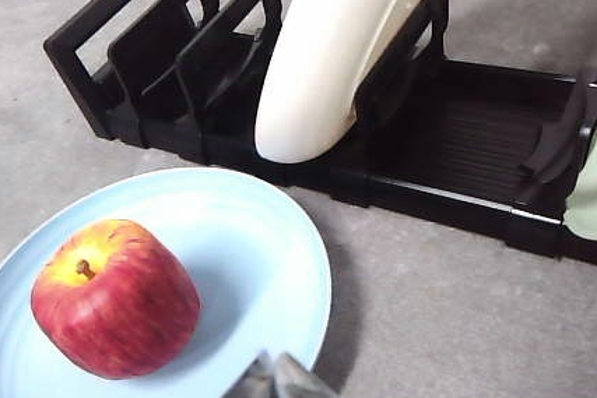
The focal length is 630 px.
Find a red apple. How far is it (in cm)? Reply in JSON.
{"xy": [116, 299], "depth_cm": 25.7}
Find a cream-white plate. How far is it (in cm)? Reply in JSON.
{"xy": [354, 23], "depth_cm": 24.3}
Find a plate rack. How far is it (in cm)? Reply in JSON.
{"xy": [459, 143], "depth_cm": 36.2}
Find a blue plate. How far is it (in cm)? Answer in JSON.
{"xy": [250, 268], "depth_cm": 33.9}
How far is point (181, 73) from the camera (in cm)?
35.7
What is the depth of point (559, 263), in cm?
30.5
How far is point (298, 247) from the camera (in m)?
0.328
